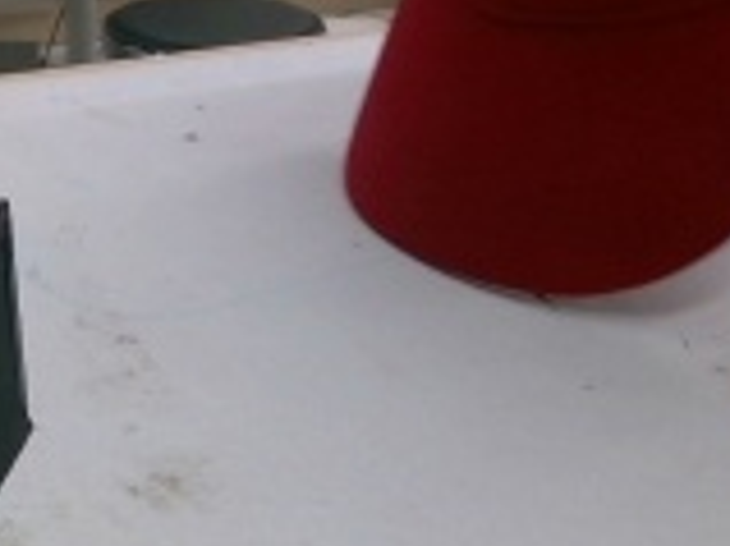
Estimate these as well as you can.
camera range to the spot at 305,16 (centimeters): 144.4
nearest pick (the spot at 658,167, the spot at 296,199): spot at 658,167
the spot at 71,474 camera depth (centimeters): 20.1
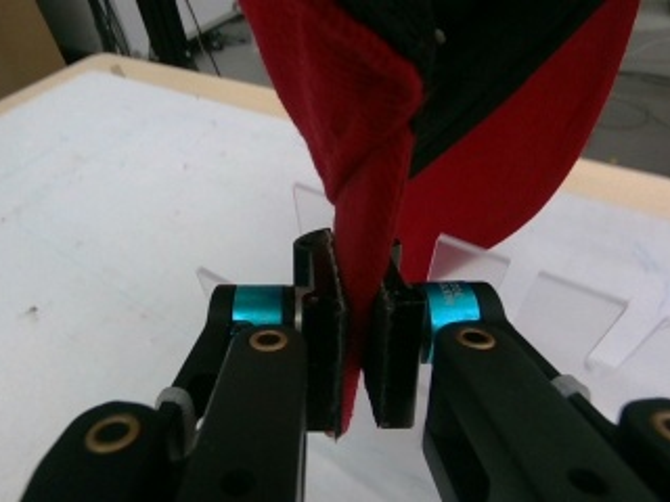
camera range to the spot at 396,398 (centimeters): 8.8
nearest pick (the spot at 183,442, the spot at 457,262): spot at 183,442
the spot at 5,193 camera depth (centimeters): 35.2
